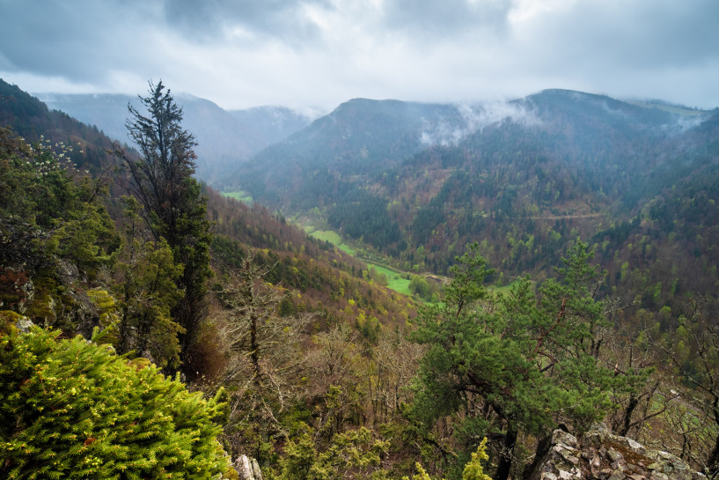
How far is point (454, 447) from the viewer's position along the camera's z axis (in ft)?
62.0

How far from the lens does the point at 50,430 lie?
3.42 metres

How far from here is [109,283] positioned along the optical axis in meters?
13.7

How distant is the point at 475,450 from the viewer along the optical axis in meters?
13.8

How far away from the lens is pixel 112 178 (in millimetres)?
18976

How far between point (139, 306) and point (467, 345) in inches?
510

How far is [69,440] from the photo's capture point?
3554mm

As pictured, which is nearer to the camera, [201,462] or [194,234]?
[201,462]

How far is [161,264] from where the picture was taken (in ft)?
44.2

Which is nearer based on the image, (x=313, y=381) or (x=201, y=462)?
(x=201, y=462)

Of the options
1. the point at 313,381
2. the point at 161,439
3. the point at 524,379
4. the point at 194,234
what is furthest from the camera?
the point at 313,381

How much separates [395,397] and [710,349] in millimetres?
16694

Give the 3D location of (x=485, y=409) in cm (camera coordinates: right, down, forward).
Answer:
(636, 855, 1582)

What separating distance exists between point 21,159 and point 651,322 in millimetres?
112990

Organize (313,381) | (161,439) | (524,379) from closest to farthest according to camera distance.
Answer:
(161,439)
(524,379)
(313,381)

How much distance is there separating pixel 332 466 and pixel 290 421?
5.66 m

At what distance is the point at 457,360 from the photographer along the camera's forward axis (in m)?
12.6

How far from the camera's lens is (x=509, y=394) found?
44.4 feet

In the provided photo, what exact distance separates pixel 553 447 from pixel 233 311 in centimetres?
1371

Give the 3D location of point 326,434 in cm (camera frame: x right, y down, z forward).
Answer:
(-184, 1091, 1762)

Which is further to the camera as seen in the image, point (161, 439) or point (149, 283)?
point (149, 283)

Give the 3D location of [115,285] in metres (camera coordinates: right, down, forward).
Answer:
(-9.76, 1.87, 12.83)

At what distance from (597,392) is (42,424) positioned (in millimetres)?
14839
